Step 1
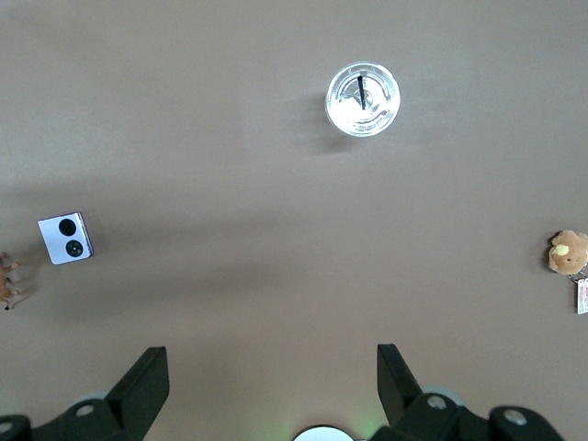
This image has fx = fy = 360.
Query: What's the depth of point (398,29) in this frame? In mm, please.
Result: Approximately 586 mm
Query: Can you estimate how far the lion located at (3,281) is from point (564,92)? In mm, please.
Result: Approximately 1043 mm
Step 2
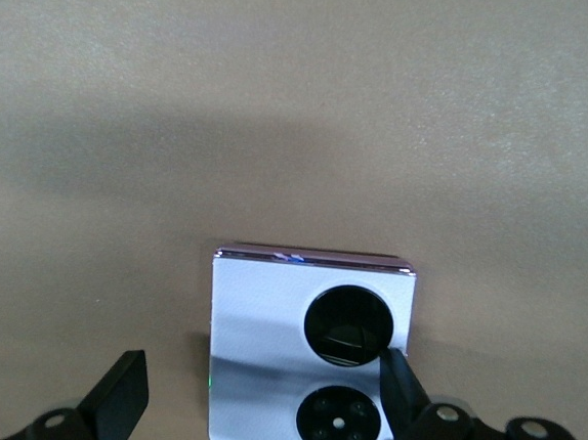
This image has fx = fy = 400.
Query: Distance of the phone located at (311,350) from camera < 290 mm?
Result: Yes
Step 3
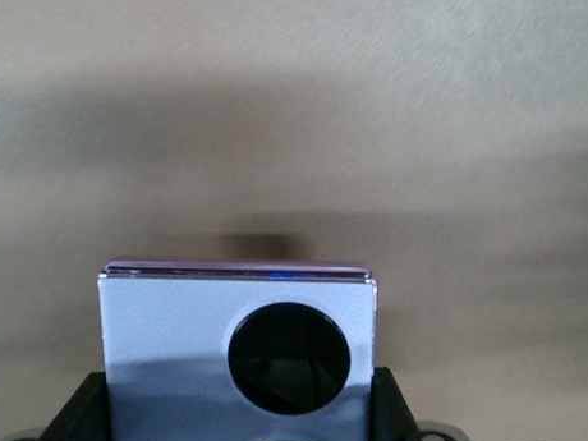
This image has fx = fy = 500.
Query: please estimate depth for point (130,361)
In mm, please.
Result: Approximately 131 mm
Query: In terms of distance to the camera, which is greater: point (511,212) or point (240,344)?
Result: Point (511,212)
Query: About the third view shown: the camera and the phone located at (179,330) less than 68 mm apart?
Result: No
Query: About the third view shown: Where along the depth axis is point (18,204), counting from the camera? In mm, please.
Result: Approximately 177 mm
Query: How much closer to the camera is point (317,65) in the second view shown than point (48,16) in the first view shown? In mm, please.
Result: 450 mm
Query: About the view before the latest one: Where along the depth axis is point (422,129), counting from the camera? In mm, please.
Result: Approximately 142 mm
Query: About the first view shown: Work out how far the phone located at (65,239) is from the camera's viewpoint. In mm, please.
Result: Approximately 636 mm
